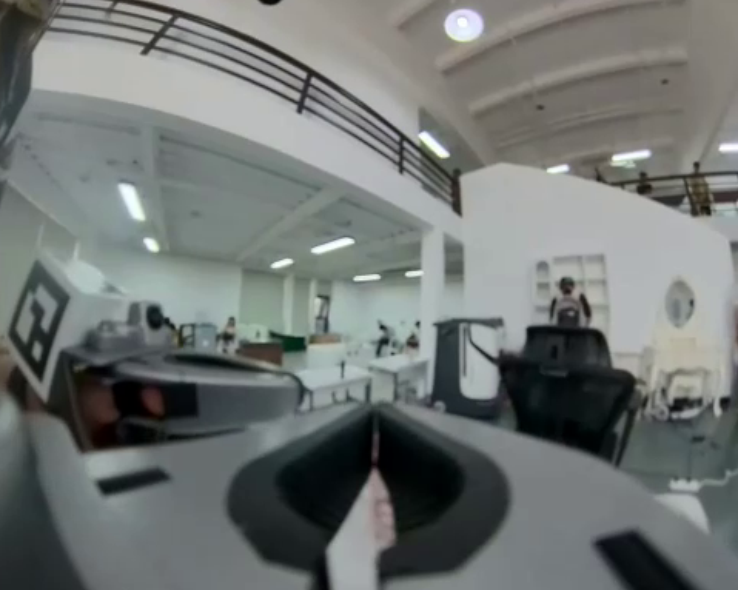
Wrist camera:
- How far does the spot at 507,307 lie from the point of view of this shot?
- Close to 292 centimetres.
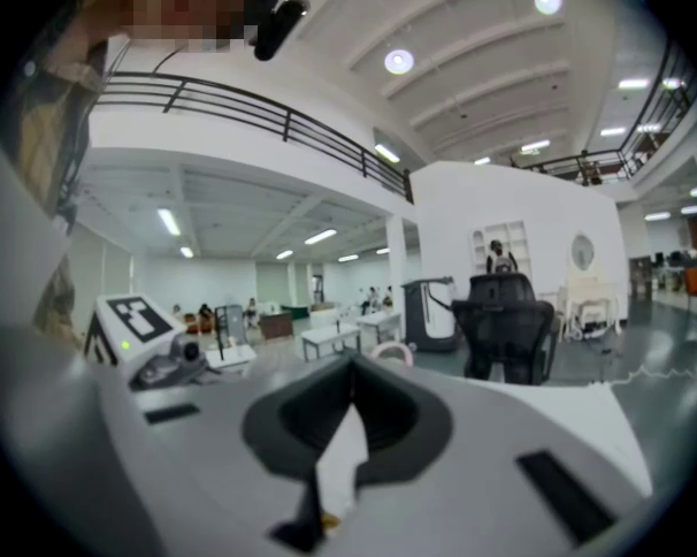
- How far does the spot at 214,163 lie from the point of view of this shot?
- Close to 129 centimetres.
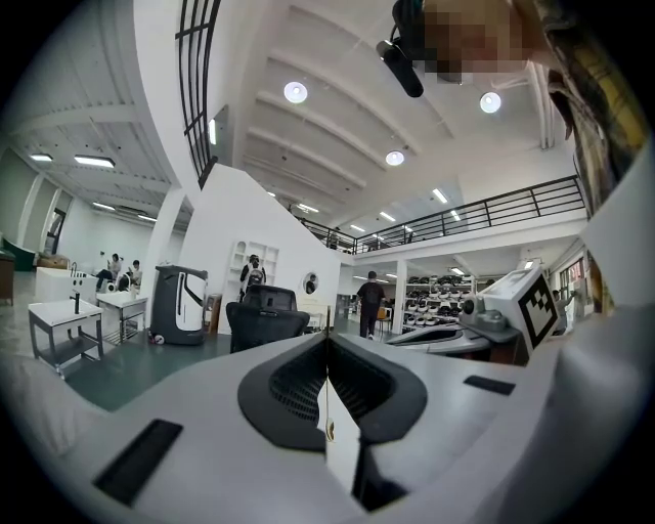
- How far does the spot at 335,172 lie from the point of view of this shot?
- Close to 554 centimetres.
